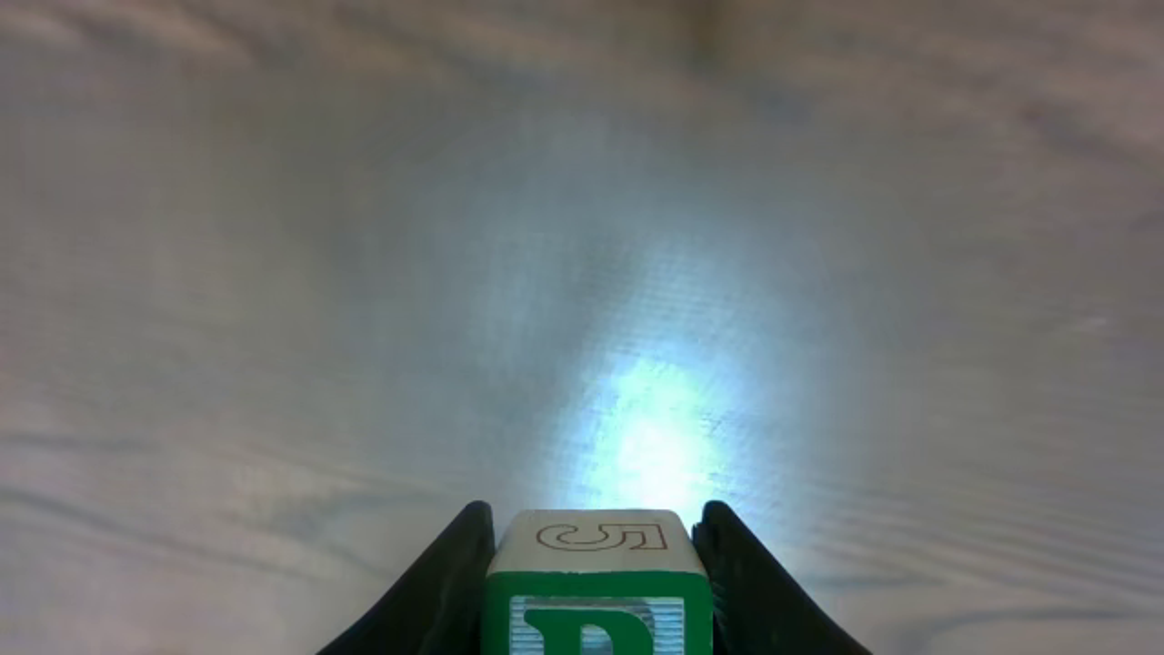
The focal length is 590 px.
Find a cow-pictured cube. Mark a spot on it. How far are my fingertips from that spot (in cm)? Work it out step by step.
Where the fingertips would meet: pixel (580, 537), depth ≈ 9.5 cm
Cow-pictured cube: pixel (595, 583), depth ≈ 7.3 cm
Ahead = object depth − fingertip depth = 7.3 − 9.5 = -2.2 cm
Right of the fingertips ≈ 0.2 cm
Down from the fingertips ≈ -0.2 cm
Total distance = √(ahead² + right² + down²) = √((-2.2)² + 0.2² + (-0.2)²) = 2.2 cm
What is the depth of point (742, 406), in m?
0.228
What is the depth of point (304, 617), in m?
0.330
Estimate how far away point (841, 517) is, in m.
0.246
